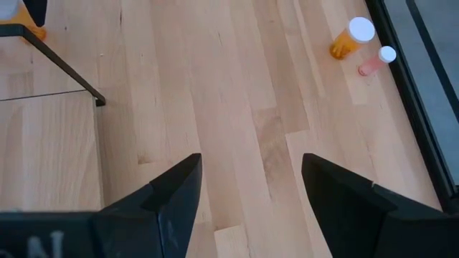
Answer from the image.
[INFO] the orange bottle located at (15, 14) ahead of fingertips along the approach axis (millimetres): 261
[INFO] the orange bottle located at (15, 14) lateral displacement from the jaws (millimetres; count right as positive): -311
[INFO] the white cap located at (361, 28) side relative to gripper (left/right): right
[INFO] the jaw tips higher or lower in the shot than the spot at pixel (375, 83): lower
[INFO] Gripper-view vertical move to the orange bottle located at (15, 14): up
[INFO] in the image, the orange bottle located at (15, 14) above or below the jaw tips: above
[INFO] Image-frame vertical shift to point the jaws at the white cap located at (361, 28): up
